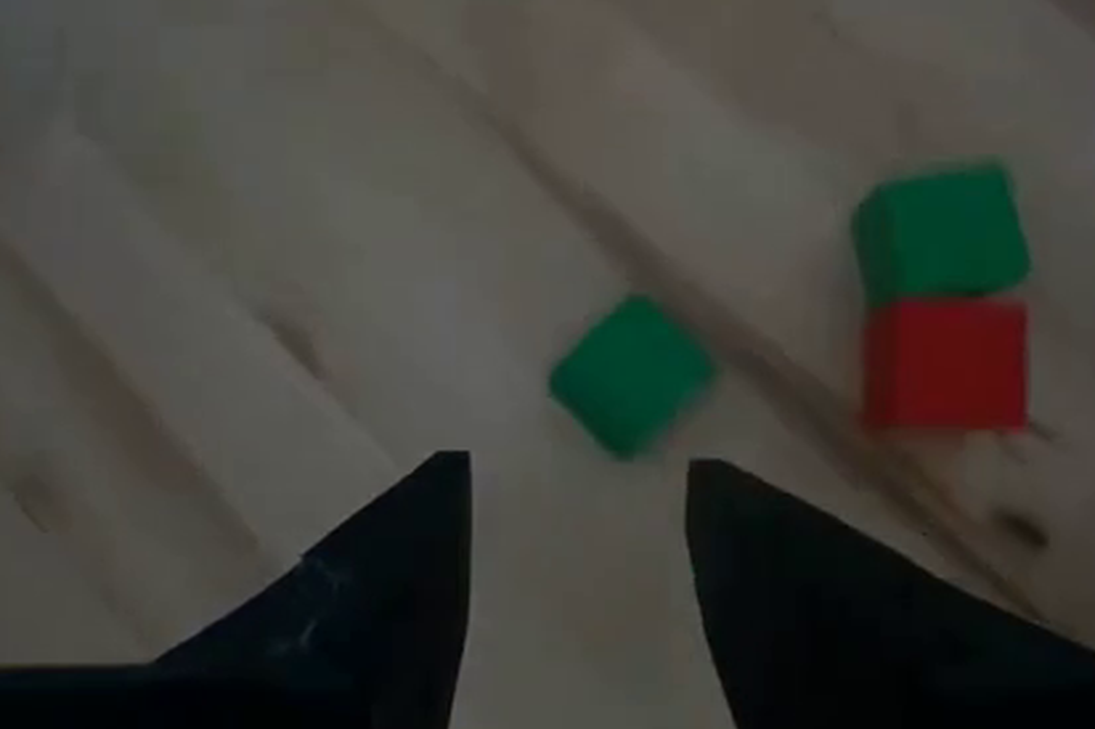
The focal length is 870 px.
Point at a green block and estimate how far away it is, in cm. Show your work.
Position in the image: (632, 375)
Endpoints: (583, 425), (682, 326)
Span in pixels = √((682 − 583)² + (425 − 326)²) = 140 px
True span ≈ 3.7 cm
Depth = focal length × true span / span in pixels = 870 × 3.7 / 140 = 23.0 cm
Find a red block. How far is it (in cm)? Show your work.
Position in the image: (945, 361)
Endpoints: (943, 298), (943, 433)
Span in pixels = 433 − 298 = 135 px
True span ≈ 3.2 cm
Depth = focal length × true span / span in pixels = 870 × 3.2 / 135 = 20.6 cm
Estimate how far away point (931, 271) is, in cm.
20.5
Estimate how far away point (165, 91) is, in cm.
27.4
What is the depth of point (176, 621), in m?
0.253
